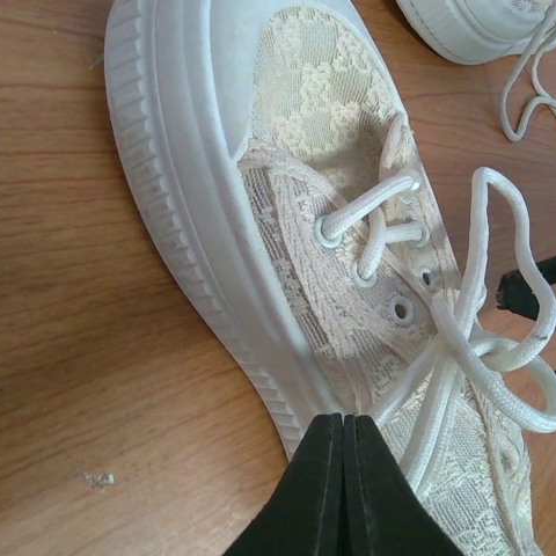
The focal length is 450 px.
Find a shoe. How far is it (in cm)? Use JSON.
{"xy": [264, 133], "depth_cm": 11.5}
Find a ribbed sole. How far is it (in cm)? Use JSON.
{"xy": [130, 39], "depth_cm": 11.6}
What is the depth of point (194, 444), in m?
0.139
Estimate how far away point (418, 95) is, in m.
0.249
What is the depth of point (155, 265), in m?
0.139
